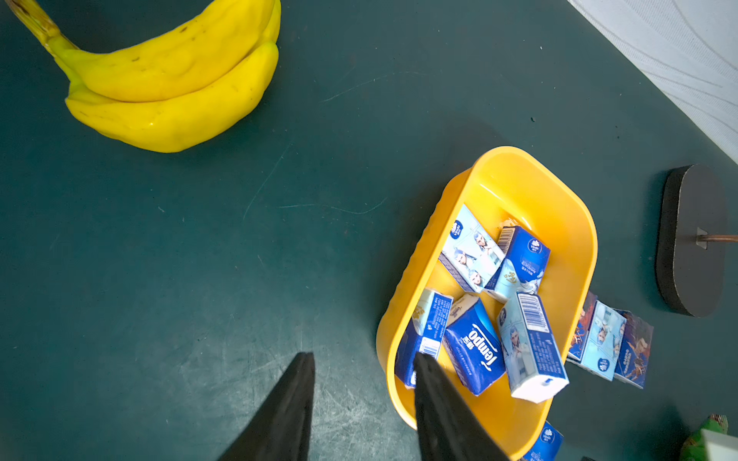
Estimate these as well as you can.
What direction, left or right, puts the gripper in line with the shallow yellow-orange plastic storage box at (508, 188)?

Looks like right.

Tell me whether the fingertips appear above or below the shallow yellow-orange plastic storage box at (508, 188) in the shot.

The fingertips appear below the shallow yellow-orange plastic storage box at (508, 188) in the shot.

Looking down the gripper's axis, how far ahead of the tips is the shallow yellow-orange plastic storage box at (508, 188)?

About 8.3 in, forward only.

